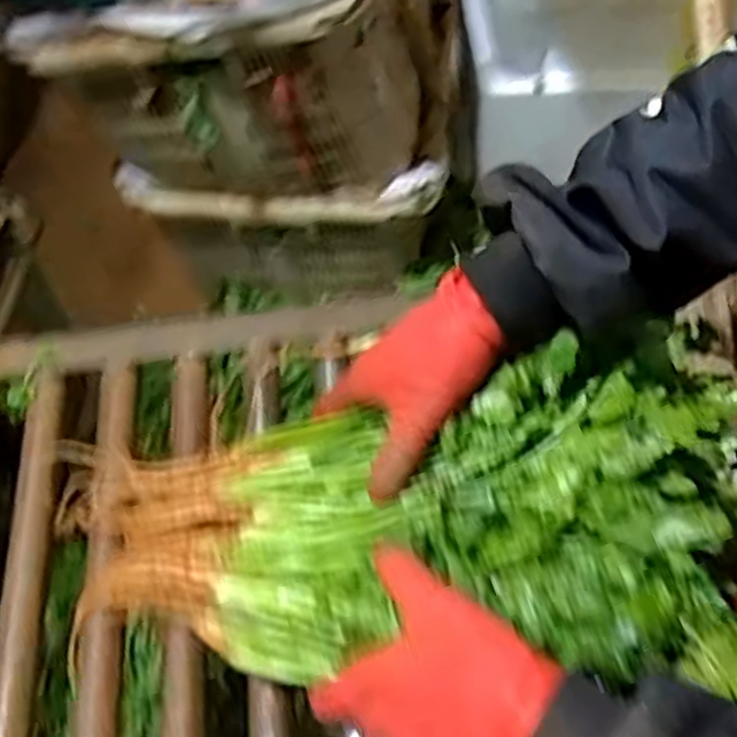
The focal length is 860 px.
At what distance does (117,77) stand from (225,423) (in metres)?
0.663

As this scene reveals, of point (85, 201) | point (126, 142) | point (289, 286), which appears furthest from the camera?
point (85, 201)

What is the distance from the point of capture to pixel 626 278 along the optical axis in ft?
1.278

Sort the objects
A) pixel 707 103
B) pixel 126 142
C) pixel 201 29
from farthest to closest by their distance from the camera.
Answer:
1. pixel 126 142
2. pixel 201 29
3. pixel 707 103

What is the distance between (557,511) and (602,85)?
1.003 meters

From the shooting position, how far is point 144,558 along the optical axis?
45.7 cm

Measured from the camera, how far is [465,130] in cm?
130.1

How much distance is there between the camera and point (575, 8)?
1111 mm

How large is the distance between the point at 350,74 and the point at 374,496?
0.724 metres

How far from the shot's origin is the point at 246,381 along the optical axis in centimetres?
58.1

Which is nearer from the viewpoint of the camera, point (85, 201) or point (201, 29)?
point (201, 29)

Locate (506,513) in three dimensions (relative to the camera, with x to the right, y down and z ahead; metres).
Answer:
(0.066, 0.069, 0.410)

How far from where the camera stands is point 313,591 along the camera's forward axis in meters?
0.420

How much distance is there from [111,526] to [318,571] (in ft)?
0.485

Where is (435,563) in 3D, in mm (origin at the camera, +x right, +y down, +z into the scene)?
(32, 93, 410)

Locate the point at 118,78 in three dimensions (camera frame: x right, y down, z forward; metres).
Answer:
(-0.304, -0.354, 1.065)

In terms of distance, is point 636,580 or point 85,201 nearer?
point 636,580

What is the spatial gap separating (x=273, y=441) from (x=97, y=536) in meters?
0.116

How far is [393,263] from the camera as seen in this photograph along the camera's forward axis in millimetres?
1401

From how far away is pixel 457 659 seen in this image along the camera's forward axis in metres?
0.350

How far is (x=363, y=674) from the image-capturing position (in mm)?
379

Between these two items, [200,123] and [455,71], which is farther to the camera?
[455,71]

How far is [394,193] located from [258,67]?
0.249m
